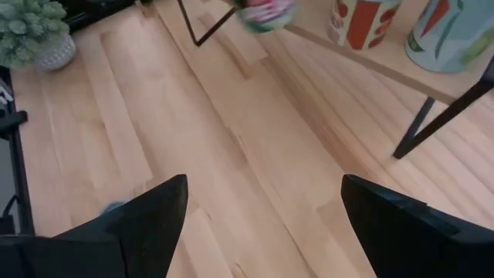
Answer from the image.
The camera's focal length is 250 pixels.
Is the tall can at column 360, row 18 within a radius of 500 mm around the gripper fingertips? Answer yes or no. Yes.
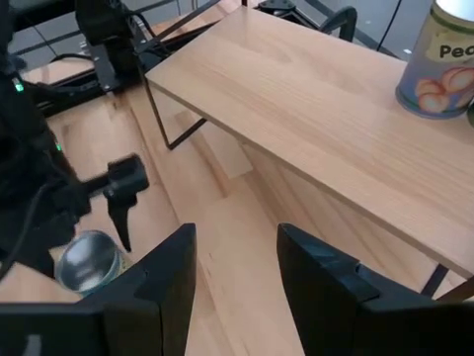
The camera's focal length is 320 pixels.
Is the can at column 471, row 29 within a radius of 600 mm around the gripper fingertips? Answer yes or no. Yes.
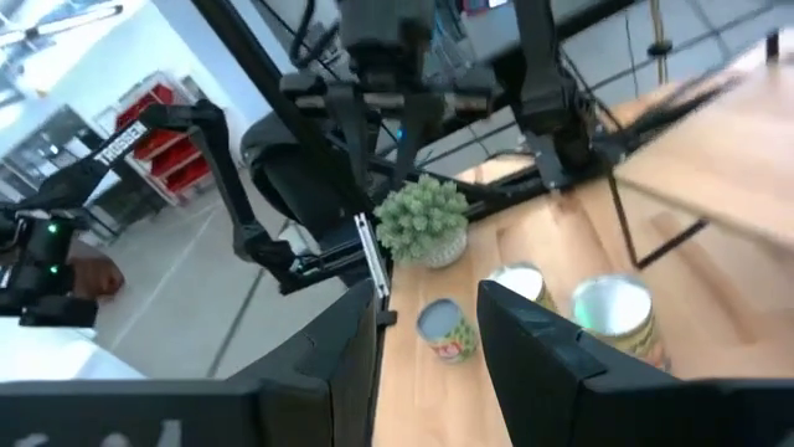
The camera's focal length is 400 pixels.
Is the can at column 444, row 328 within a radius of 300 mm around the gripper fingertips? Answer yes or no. No.
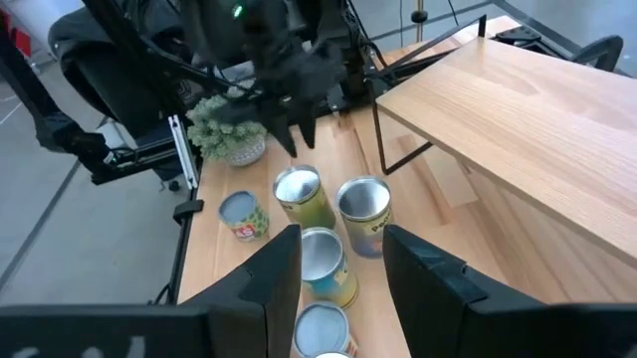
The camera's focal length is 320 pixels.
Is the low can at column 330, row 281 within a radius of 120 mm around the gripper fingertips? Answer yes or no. No.
